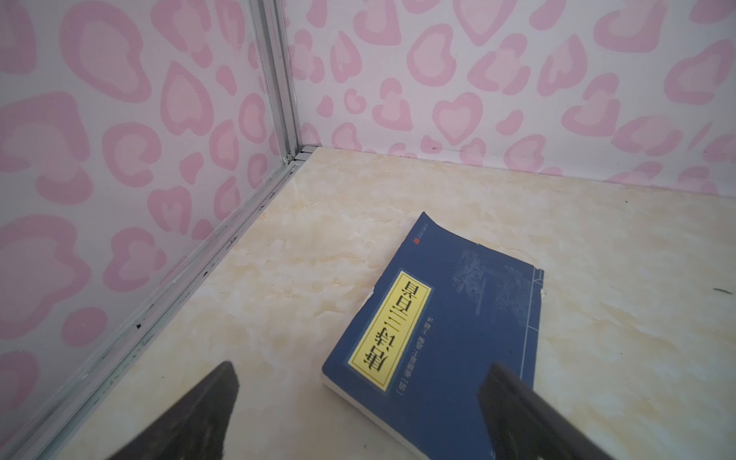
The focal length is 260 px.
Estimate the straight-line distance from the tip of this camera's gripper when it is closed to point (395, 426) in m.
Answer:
0.091

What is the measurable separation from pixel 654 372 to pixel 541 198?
207mm

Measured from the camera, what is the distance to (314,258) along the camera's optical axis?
0.898ft

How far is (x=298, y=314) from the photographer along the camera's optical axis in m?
0.227

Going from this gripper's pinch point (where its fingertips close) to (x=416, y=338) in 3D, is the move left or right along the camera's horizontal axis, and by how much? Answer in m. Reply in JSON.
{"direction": "right", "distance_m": 0.045}

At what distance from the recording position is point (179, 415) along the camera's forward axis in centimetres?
6.8

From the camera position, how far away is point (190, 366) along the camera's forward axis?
19.8 centimetres

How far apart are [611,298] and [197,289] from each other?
38.6cm

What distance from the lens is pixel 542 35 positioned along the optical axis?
1.070 feet

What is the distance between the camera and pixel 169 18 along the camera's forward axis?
0.269 metres

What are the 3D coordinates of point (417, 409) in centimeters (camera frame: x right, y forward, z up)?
(3.7, 16.5, -10.8)

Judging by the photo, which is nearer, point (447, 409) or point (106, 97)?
point (447, 409)

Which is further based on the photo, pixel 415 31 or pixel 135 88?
pixel 415 31

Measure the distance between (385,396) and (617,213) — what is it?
359 mm

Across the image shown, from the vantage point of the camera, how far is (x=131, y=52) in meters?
0.243

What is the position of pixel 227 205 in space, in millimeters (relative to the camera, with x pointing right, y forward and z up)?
(-200, 393, 33)

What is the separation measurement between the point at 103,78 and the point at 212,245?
0.195 m

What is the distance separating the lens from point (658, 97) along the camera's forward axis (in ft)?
1.083

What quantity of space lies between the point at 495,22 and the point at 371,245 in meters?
0.314

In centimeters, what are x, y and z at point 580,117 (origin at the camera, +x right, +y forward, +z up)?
(31.4, 36.3, 14.7)

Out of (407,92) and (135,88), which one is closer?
(135,88)

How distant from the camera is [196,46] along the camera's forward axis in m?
0.303

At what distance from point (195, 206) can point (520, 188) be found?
44.2 centimetres

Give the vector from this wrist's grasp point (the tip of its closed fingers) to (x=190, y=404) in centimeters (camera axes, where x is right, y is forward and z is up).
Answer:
(-4.6, -2.2, 0.5)

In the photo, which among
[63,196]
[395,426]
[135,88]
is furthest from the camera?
[135,88]

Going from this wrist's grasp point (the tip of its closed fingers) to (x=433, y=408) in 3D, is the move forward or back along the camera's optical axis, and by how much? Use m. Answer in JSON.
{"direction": "forward", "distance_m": 0.071}

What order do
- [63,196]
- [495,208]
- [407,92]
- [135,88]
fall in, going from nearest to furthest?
1. [63,196]
2. [135,88]
3. [495,208]
4. [407,92]
